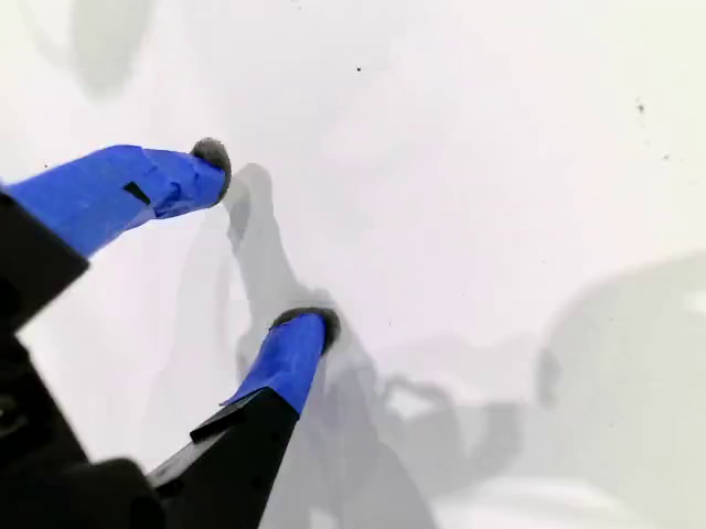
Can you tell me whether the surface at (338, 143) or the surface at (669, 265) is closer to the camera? the surface at (669, 265)
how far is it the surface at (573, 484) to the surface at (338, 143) 10.5 centimetres
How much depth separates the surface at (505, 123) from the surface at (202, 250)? 5.8 centimetres
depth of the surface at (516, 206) 11.7 centimetres
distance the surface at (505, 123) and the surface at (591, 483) 8.6 centimetres
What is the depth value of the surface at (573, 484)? 11.8 centimetres
